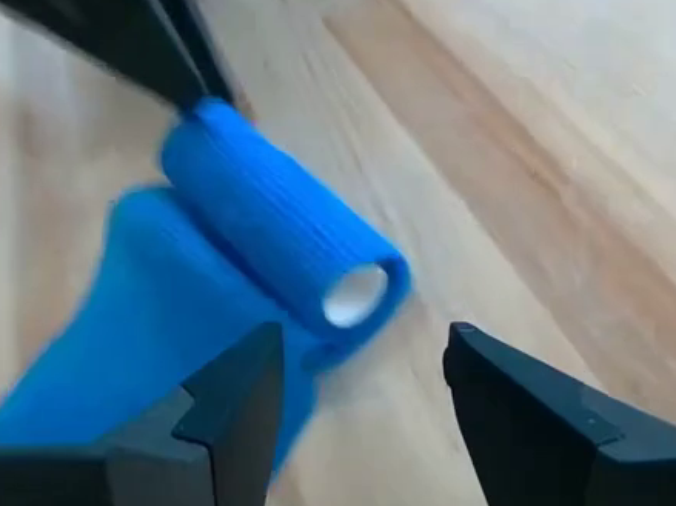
Point (333,374) is more remote from the camera than point (261,497) by 5.9 cm.
In the depth comparison of point (353,202) and point (565,249), the closer one is point (565,249).
The real-world distance between point (261,497) and point (604,171) is approximately 12.3 cm.
